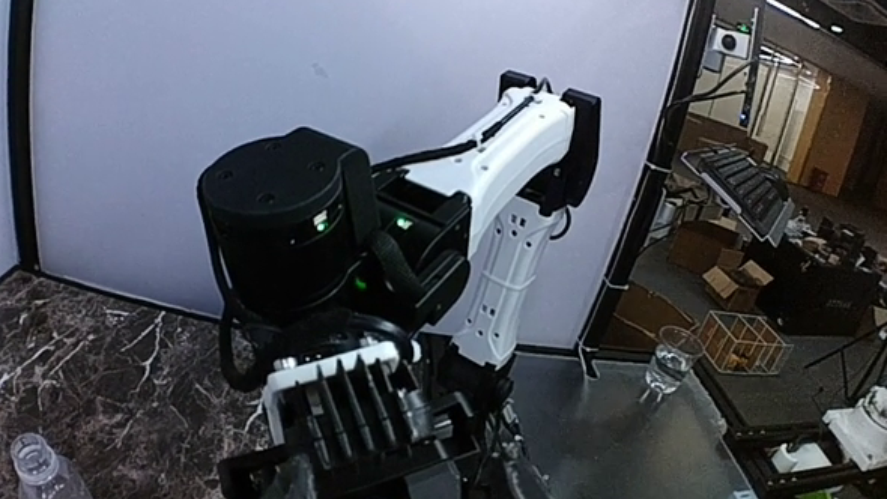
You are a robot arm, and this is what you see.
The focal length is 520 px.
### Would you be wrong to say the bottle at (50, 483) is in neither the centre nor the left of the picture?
yes

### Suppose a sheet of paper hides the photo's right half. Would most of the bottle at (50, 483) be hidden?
no

